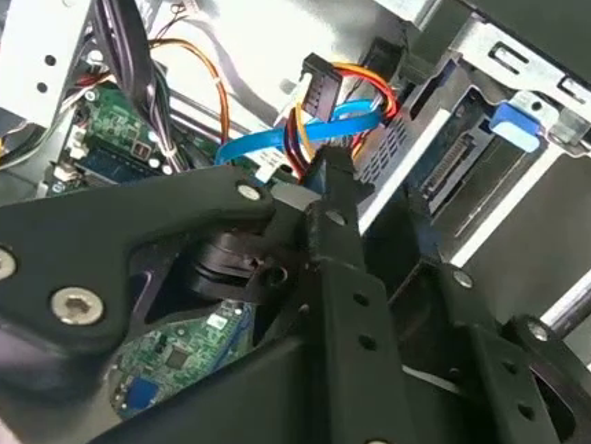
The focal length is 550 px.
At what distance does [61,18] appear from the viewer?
17.0 centimetres

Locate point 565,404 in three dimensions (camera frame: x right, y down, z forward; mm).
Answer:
(52, 35, 100)

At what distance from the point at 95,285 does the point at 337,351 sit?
0.110 ft

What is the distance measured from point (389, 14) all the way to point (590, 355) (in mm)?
212

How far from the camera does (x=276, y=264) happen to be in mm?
111

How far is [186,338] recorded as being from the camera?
43.5 cm

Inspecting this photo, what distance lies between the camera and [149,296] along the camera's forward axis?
95 mm

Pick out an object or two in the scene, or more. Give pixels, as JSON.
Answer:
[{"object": "blue cable", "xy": [331, 128]}]

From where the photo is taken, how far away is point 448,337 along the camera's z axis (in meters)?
0.102

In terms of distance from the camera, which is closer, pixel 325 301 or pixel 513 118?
pixel 325 301

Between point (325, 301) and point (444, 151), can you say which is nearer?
point (325, 301)

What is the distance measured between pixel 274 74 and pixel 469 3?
202mm

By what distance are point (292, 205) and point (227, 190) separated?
0.64 inches

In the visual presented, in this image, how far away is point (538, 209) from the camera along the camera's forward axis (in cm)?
27.7

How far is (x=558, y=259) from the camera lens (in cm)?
23.6

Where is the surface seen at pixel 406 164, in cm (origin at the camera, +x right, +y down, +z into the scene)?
(4.1, -2.1, 20.0)

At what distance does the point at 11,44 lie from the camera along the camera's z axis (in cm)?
17.5

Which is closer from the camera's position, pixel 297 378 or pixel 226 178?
pixel 297 378
